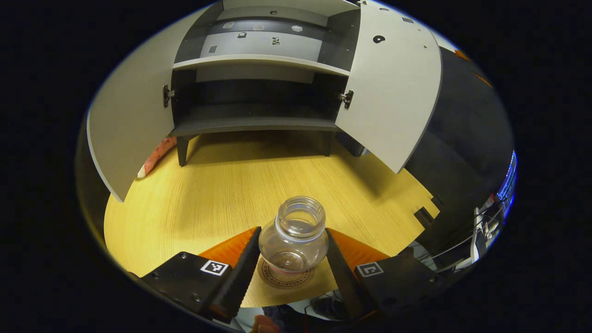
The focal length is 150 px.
### What is the depth value of the point at (279, 68)? A rough figure will do.
425 mm.

### What is the depth value of the point at (199, 212)? A rough figure will do.
226 mm.

### What is the depth value of the point at (285, 64)? A rough figure will do.
280 mm.

### What is the depth value of the point at (389, 209)? A rough figure will do.
294 mm.

### What is the depth value of the point at (227, 179)? A rough figure will do.
308 mm.

### What is the depth value of the point at (237, 145)? A rough figure will do.
418 mm.

### Distance of the point at (404, 146) from camera < 400 mm? Answer yes or no.
Yes

